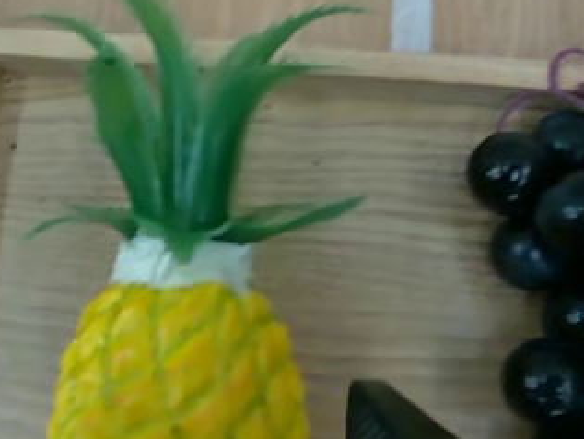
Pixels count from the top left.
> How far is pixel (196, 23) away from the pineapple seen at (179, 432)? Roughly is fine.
roughly 14 cm
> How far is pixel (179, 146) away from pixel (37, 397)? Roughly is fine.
roughly 9 cm
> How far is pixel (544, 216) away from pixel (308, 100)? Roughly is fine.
roughly 7 cm
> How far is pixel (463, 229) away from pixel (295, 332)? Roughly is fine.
roughly 5 cm
